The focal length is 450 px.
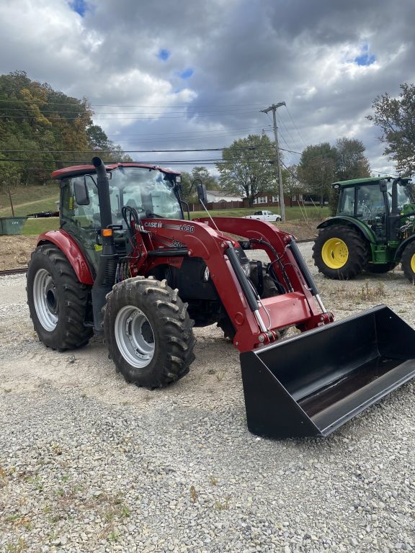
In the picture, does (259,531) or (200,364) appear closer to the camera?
(259,531)

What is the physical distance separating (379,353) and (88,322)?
3369mm

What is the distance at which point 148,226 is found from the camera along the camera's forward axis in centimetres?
510

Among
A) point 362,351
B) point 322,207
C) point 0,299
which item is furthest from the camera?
point 322,207

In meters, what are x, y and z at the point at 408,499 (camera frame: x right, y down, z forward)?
(1.15, 1.27, 2.59)

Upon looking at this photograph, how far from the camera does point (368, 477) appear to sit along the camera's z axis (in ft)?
9.23

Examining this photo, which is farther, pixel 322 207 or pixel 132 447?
pixel 322 207

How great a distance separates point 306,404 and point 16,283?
1018 cm

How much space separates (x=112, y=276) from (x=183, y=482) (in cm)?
276

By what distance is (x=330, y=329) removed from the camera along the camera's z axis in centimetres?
415

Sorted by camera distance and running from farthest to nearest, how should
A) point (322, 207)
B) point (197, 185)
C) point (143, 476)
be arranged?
point (322, 207), point (197, 185), point (143, 476)

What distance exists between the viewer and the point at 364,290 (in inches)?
357

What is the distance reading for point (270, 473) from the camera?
9.56 feet

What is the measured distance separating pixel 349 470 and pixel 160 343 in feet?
6.27

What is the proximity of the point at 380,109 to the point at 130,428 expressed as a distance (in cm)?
2905

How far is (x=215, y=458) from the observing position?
3.13 m

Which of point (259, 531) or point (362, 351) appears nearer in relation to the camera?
point (259, 531)

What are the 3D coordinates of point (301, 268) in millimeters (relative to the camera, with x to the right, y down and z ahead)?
(1015, -82, 4906)

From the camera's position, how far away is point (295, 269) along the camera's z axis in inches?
194

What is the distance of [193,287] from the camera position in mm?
4953

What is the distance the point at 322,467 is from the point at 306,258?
1387 centimetres

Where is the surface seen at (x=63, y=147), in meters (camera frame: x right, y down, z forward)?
(-15.10, -13.59, 47.75)

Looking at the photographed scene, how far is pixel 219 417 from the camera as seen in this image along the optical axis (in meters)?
3.69
